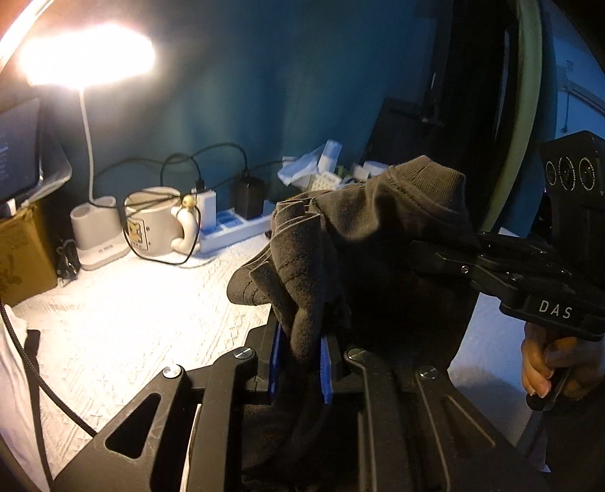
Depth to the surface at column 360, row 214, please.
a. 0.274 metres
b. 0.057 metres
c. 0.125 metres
c
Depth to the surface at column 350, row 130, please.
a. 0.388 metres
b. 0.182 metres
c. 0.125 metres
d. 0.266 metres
a
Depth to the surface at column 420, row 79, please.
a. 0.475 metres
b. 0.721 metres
a
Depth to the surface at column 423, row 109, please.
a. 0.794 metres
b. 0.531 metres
b
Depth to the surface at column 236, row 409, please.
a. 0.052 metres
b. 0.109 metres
a
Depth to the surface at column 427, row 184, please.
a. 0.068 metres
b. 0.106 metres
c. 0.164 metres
b
